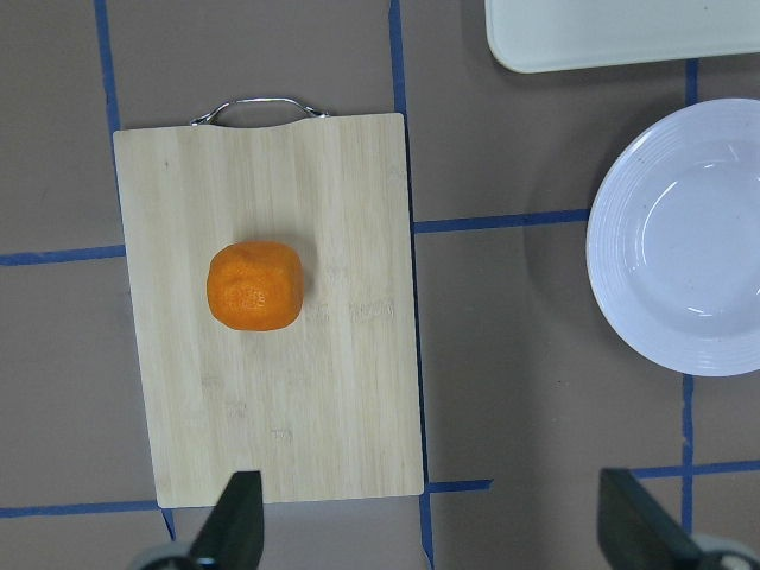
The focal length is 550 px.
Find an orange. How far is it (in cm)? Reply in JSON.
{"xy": [254, 285], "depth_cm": 40.8}
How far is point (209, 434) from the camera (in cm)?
48.8
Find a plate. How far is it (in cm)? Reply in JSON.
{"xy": [673, 222], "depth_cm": 46.2}
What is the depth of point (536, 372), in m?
0.488
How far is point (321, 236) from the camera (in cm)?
46.2
